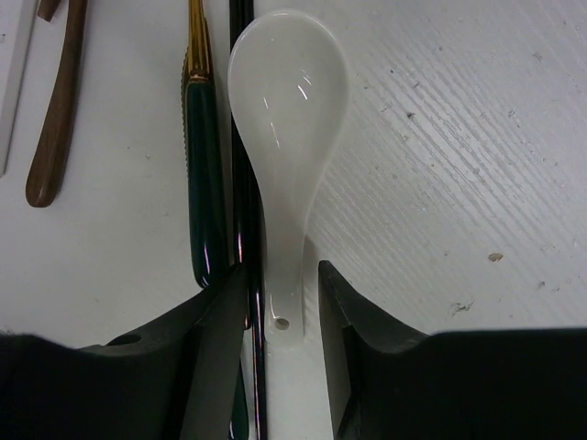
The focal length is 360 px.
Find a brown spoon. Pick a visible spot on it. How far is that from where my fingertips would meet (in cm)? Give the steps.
Where the fingertips would meet: pixel (282, 269), depth ≈ 14.9 cm
Brown spoon: pixel (60, 110), depth ≈ 14.5 cm
Ahead = object depth - fingertip depth = 14.5 - 14.9 = -0.4 cm
Right of the fingertips ≈ -9.0 cm
Down from the fingertips ≈ -6.4 cm
Straight-line distance = √(ahead² + right² + down²) = √((-0.4)² + (-9.0)² + (-6.4)²) = 11.1 cm
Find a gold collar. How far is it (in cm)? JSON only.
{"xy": [198, 57], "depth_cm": 13.3}
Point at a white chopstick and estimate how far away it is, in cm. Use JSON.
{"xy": [14, 92], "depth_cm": 14.8}
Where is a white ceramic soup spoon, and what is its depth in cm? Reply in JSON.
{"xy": [286, 110], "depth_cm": 13.8}
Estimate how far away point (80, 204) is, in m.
0.160
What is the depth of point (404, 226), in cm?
15.2
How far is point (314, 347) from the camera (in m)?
0.172
